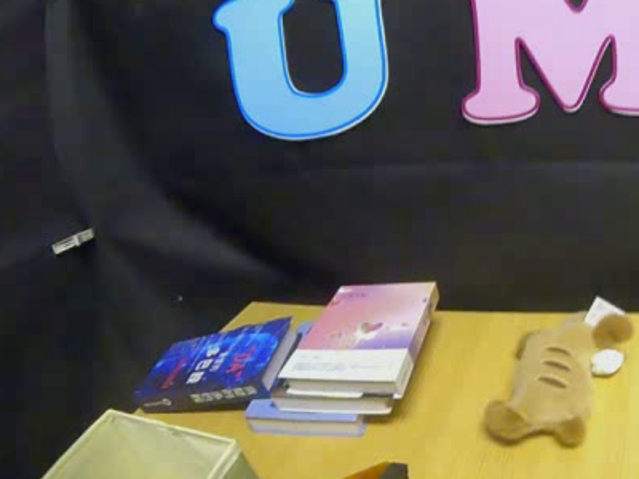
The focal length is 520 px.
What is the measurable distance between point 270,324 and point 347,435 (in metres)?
0.27

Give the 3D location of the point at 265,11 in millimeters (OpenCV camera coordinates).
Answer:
(-138, -467, 893)

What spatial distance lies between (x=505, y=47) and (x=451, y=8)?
0.380 ft

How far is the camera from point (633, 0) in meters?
0.60

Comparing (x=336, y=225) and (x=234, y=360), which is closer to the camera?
(x=234, y=360)

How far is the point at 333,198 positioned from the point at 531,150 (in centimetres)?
36.9

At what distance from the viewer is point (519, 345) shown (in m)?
0.69

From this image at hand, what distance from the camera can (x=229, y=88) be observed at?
3.230 ft

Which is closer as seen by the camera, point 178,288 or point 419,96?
point 419,96

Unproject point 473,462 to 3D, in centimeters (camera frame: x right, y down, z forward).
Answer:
(15.1, 28.2, 51.3)

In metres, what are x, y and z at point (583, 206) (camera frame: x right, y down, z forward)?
(0.409, -0.063, 0.744)

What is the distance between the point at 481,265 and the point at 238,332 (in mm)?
437

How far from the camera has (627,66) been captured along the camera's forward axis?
2.099 ft

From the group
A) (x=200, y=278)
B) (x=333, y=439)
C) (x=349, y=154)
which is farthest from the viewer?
(x=200, y=278)

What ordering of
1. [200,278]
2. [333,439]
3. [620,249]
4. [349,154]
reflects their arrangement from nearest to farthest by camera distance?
[333,439], [620,249], [349,154], [200,278]

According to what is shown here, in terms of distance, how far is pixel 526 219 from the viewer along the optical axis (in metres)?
0.80

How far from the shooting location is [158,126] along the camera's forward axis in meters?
1.11

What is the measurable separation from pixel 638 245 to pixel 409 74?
494 mm

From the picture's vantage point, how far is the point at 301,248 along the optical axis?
1.04 meters

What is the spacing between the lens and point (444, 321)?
83.5 cm

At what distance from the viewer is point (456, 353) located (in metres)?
0.73

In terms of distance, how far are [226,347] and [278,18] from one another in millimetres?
642
